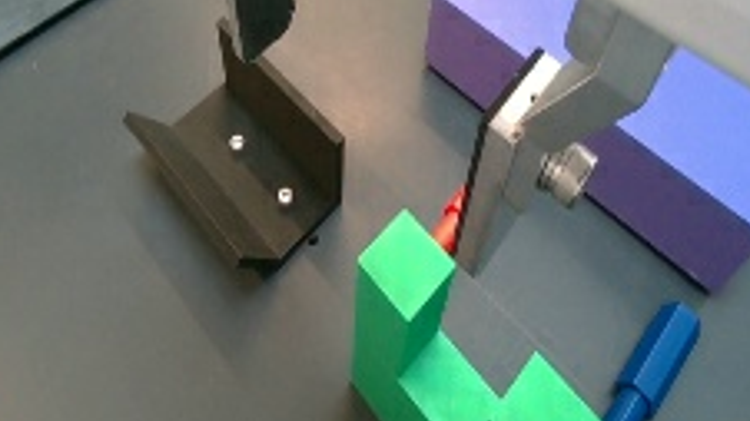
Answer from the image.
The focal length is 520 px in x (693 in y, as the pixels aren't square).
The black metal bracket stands 4.6 centimeters high.
